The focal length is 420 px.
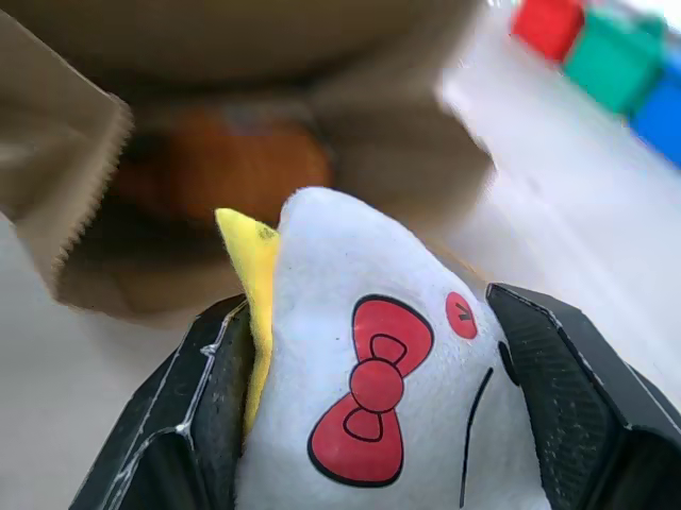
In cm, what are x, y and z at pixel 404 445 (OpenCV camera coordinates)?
(1.2, 3.2, 6.9)

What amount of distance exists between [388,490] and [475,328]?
0.119 feet

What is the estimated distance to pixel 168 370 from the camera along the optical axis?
6.9 cm

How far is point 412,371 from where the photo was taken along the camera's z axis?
2.95 inches

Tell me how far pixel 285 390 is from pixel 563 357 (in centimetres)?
4.7

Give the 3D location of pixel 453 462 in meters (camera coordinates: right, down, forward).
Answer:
(0.020, 0.036, 0.072)

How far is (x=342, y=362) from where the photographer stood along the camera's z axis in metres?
0.073

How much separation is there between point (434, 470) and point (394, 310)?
2.8 cm

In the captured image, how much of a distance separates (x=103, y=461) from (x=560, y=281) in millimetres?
251

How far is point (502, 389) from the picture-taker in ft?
0.263

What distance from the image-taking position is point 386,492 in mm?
66

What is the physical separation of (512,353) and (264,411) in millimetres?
52

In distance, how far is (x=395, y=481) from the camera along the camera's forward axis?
6.7 cm

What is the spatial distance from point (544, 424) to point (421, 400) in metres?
0.023

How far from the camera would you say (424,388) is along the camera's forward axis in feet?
0.243

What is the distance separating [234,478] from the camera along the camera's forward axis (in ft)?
0.228

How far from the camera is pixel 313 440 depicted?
6.7 cm

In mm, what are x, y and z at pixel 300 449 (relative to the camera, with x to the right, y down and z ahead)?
(-6, 31, 66)
